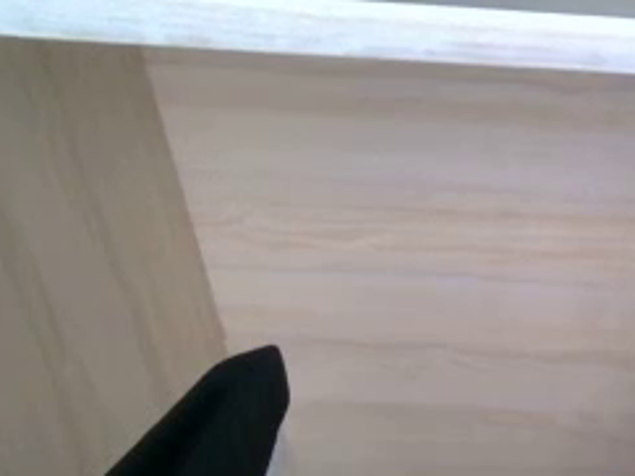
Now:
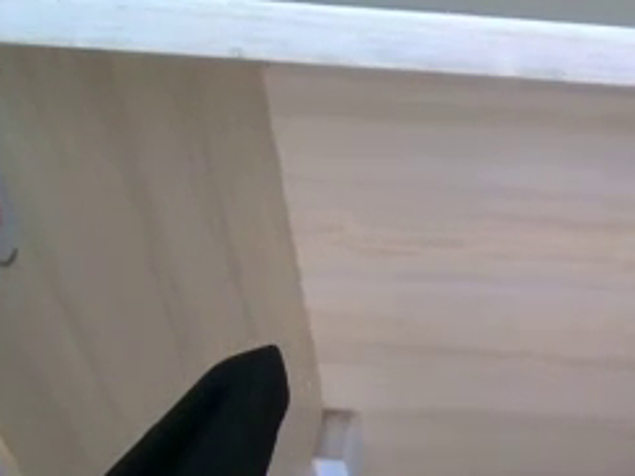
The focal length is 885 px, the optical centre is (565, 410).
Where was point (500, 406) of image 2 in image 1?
[416, 398]
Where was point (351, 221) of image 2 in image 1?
[249, 212]
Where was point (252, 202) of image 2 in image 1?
[135, 193]
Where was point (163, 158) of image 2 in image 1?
[9, 146]
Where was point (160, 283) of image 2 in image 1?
[7, 269]
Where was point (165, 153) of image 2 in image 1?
[13, 140]
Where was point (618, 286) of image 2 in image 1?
[520, 276]
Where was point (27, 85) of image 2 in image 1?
out of view
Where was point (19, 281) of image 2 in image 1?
out of view
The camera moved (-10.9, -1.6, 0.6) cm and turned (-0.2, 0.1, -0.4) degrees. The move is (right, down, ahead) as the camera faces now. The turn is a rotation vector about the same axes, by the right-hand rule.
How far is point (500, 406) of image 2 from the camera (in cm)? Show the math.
Match in image 1: (416, 398)
Lens distortion: small
Without the rotation = (416, 398) rotated by (0.2, -0.1, 0.4) degrees = (415, 394)
Shift in x = 415 - 500 = -85 px
Pixels from centre = 415 - 565 = -150 px
Depth = (focal length * move right - pixels from centre * move ahead) / shift = (885 * (-10.9) - (-150) * 0.6) / (-85) = (-9646.5 - (-90)) / (-85) = -9556.5 / (-85) = 112.4 cm
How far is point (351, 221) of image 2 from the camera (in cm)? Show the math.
Match in image 1: (249, 212)
Lens distortion: small
Without the rotation = (249, 212) rotated by (0.2, -0.1, 0.4) degrees = (248, 206)
Shift in x = 248 - 351 = -103 px
Pixels from centre = 248 - 565 = -317 px
Depth = (focal length * move right - pixels from centre * move ahead) / shift = (885 * (-10.9) - (-317) * 0.6) / (-103) = (-9646.5 - (-190.2)) / (-103) = -9456.3 / (-103) = 91.8 cm
